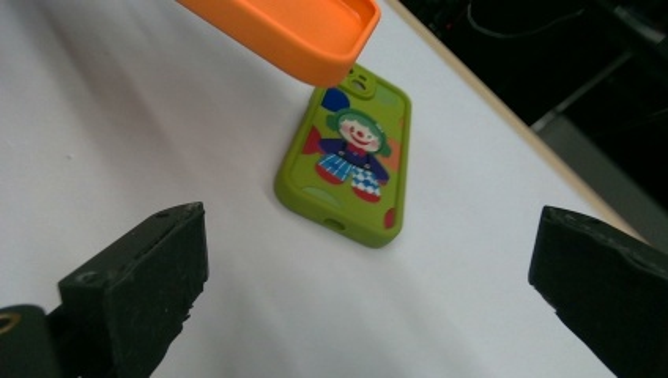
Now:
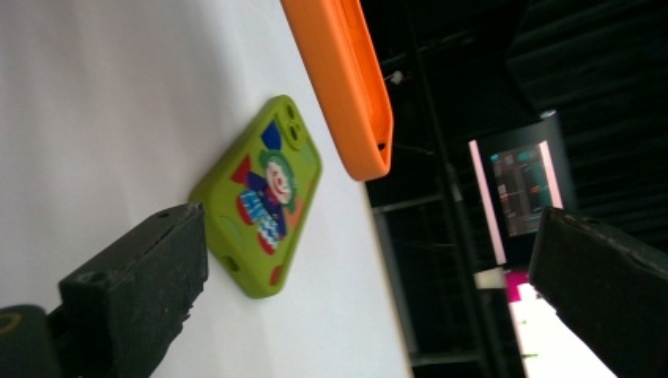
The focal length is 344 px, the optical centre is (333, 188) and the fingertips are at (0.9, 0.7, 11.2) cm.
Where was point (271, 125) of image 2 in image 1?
[329, 89]
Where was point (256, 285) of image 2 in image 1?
[371, 235]
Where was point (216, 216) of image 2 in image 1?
[297, 190]
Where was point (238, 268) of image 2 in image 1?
[344, 226]
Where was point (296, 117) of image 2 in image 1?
[357, 69]
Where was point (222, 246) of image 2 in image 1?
[318, 212]
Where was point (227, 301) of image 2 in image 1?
[348, 257]
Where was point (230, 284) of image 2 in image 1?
[344, 241]
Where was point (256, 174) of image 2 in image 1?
[328, 138]
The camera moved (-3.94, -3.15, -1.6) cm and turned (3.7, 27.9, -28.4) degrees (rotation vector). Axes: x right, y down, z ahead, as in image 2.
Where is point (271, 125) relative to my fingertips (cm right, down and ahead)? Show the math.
In image 1: (329, 89)
Lens distortion: small
With the camera's turn undone = (329, 89) rotated by (-3.7, -27.9, 28.4) degrees = (205, 71)
Shift in x = 205 - 271 = -66 px
Pixels from centre = 205 - 333 = -128 px
Depth = (focal length * move right - pixels from centre * move ahead) / shift = (344 * (-3.94) - (-128) * (-1.6)) / (-66) = (-1355.36 - 204.8) / (-66) = -1560.16 / (-66) = 23.6 cm
Right of the camera = (x - centre x) * depth / focal length = (271 - 333) * 23.6 / 344 = -4.3 cm
Down from the camera = (y - centre y) * depth / focal length = (125 - 188) * 23.6 / 344 = -4.3 cm
Offset = (right, down, depth) - fingertips = (-4.3, -4.3, 23.6) - (0.9, 0.7, 11.2) = (-5.2, -5.0, 12.4) cm
Between the fingers? no
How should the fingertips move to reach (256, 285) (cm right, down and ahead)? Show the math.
In image 1: (371, 235)
Lens distortion: small
With the camera's turn undone = (371, 235) rotated by (-3.7, -27.9, 28.4) degrees = (167, 232)
Shift in x = 167 - 256 = -89 px
Pixels from centre = 167 - 333 = -166 px
Depth = (focal length * move right - pixels from centre * move ahead) / shift = (344 * (-3.94) - (-166) * (-1.6)) / (-89) = (-1355.36 - 265.6) / (-89) = -1620.96 / (-89) = 18.2 cm
Right of the camera = (x - centre x) * depth / focal length = (256 - 333) * 18.2 / 344 = -4.1 cm
Down from the camera = (y - centre y) * depth / focal length = (285 - 188) * 18.2 / 344 = 5.1 cm
Offset = (right, down, depth) - fingertips = (-4.1, 5.1, 18.2) - (0.9, 0.7, 11.2) = (-5.0, 4.4, 7.0) cm
Between the fingers? no
